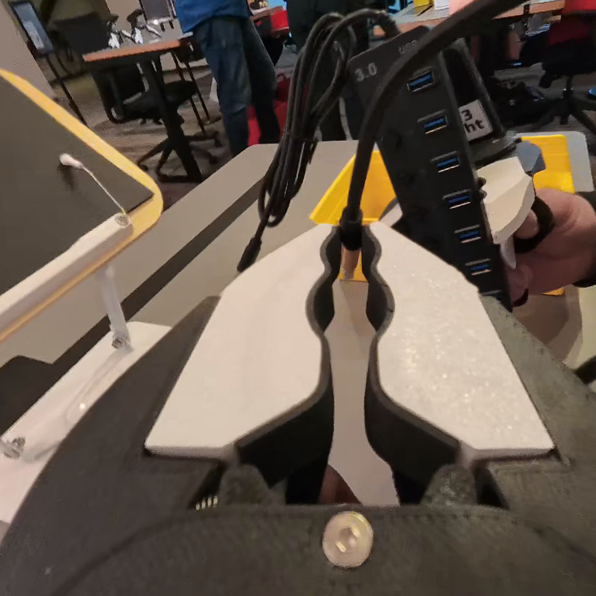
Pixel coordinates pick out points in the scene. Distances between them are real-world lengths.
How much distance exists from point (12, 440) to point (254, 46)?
224.8 centimetres

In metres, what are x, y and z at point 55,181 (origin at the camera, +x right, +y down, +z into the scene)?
(-0.222, -0.114, 0.405)

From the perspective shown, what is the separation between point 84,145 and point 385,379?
1.525ft

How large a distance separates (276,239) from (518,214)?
0.489m

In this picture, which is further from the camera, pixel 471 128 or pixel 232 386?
pixel 471 128

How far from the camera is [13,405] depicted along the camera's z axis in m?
0.520

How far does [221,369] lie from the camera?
80 millimetres

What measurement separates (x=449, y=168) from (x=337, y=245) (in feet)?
0.401

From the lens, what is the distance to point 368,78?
19.7 cm

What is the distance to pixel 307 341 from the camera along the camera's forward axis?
0.084 metres

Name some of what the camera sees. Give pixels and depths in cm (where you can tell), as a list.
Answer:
- long black usb hub (442, 164): 20.3 cm
- thick black usb cable (468, 29)
- grey table (245, 185): 84.4 cm
- yellow bin (369, 190)

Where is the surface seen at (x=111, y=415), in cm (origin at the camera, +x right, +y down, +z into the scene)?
(-3.0, 1.9, 7.5)

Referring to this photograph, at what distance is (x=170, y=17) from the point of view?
10.305ft

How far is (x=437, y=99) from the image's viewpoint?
189 mm

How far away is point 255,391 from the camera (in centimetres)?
7.5

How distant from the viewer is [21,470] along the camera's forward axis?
442 millimetres
